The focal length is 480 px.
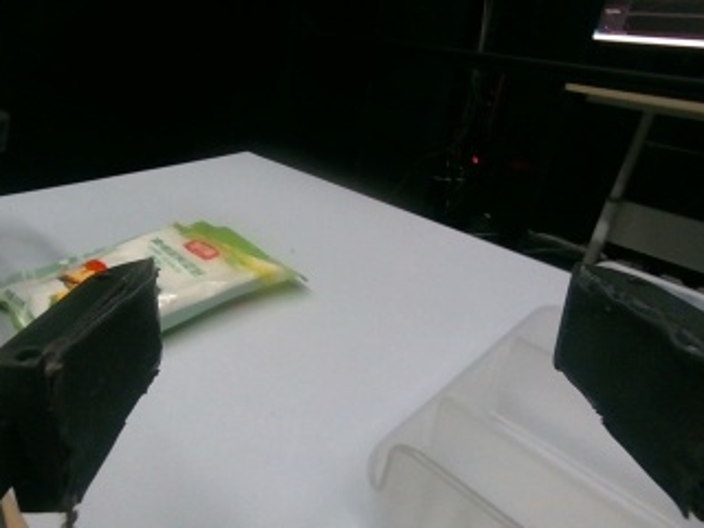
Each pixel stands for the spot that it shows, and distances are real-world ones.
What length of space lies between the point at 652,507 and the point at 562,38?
5.429 feet

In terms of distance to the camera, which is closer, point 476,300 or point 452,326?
point 452,326

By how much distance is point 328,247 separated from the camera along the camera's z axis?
0.507m

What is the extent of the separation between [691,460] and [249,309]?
1.128 ft

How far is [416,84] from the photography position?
66.64 inches

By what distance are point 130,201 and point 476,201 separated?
1.886 meters

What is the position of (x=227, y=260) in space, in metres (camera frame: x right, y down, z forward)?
(-0.105, -0.003, 0.397)

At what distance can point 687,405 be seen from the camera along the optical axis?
0.070 metres

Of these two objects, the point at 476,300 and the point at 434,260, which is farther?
the point at 434,260

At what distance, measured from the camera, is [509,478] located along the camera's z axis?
0.725 feet

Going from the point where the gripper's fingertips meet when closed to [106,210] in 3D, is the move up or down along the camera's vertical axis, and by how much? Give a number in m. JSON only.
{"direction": "up", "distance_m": 0.068}

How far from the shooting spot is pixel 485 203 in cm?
227.8

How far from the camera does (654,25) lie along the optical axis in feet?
4.604

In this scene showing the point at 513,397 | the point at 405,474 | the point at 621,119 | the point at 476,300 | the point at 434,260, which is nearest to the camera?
the point at 405,474

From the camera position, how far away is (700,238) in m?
1.583

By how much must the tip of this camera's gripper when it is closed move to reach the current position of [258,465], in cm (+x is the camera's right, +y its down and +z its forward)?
(-5.0, 10.4, 14.5)

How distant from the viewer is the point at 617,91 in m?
1.126

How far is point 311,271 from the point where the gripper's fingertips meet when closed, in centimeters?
34.7

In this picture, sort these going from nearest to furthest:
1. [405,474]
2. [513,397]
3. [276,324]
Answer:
[405,474], [513,397], [276,324]

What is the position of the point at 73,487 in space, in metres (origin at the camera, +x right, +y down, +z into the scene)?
(-0.039, 0.031, 0.063)

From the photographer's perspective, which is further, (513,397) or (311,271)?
(311,271)

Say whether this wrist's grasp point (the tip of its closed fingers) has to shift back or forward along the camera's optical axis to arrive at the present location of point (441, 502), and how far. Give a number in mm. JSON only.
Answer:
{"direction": "forward", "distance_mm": 55}

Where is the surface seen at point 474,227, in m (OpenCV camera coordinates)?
(0.547, -0.165, 2.224)

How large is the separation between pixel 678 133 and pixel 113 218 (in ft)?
5.810

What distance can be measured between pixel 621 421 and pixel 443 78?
1768 mm

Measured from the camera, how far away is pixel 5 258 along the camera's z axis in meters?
0.403

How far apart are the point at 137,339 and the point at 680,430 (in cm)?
8.4
